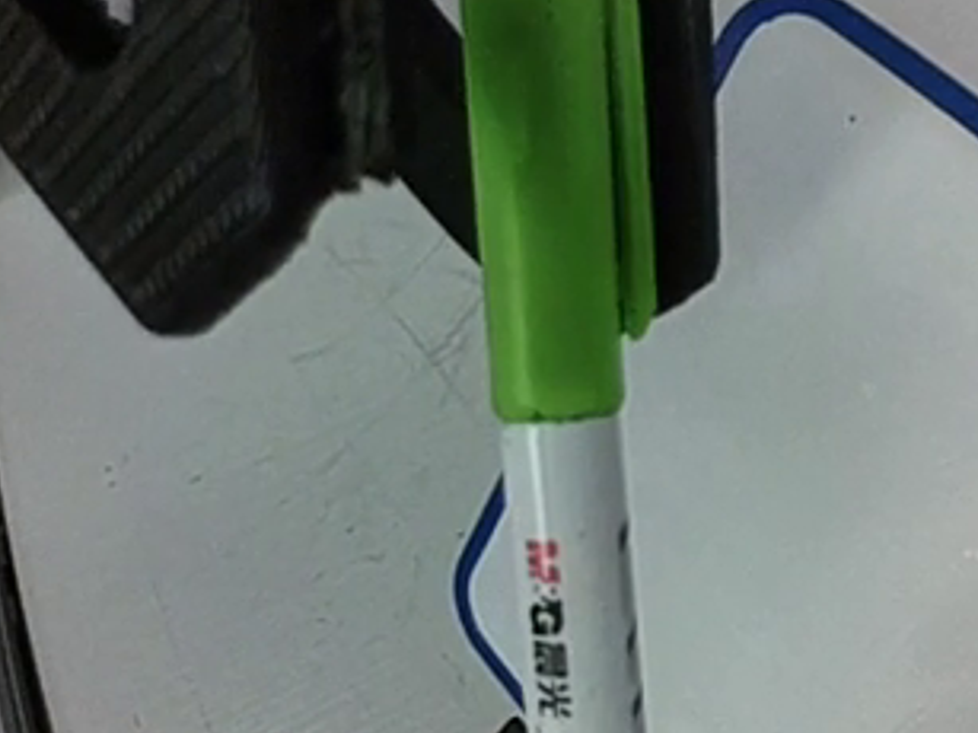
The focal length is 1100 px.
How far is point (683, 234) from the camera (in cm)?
9.6
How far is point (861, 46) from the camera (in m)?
0.199
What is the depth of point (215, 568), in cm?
37.2
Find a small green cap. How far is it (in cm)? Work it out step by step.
Location: (549, 1)
Edges: (473, 170), (644, 155)
Size in pixels = sqrt((644 - 473)^2 + (170 - 155)^2) = 172 px
True size: about 1.4 cm
Depth = focal length * true size / size in pixels = 1100 * 1.4 / 172 = 9.0 cm
